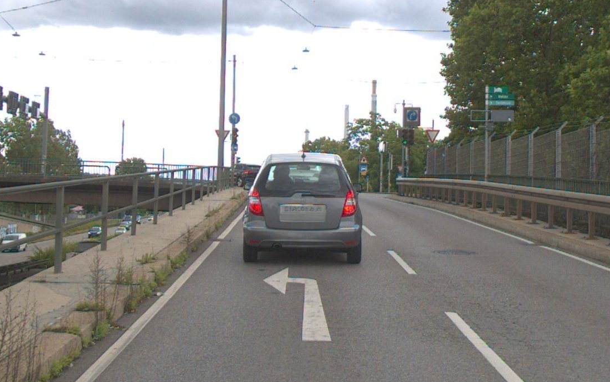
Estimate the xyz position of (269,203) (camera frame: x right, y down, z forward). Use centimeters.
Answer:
(-50, 16, 1258)

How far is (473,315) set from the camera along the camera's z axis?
29.6 feet

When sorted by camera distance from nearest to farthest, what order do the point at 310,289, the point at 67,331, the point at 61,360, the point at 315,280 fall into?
the point at 61,360 → the point at 67,331 → the point at 310,289 → the point at 315,280

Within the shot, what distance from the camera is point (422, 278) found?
11710mm

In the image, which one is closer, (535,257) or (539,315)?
(539,315)

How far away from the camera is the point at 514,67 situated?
114 ft

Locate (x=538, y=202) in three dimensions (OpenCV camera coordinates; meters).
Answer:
(5.37, 0.25, 20.60)

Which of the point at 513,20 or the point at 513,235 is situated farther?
the point at 513,20

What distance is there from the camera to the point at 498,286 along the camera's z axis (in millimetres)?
11153

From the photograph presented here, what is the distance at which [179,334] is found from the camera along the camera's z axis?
785 centimetres

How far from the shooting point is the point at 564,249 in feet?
52.1

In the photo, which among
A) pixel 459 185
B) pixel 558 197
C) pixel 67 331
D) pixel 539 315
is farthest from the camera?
pixel 459 185

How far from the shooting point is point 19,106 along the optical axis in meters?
65.5

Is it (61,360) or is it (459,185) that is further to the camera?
(459,185)

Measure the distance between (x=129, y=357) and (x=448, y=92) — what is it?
32.4 meters

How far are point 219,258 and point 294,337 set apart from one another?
6.06 metres

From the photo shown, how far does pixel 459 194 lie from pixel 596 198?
13.8m

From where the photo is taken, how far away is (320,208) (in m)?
12.6

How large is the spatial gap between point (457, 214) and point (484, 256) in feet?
37.1

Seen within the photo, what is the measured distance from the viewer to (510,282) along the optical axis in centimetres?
1138

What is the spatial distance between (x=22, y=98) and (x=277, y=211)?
56746 mm

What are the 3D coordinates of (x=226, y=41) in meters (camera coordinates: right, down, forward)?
(-3.97, -7.22, 45.50)

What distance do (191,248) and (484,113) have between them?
22.6 meters
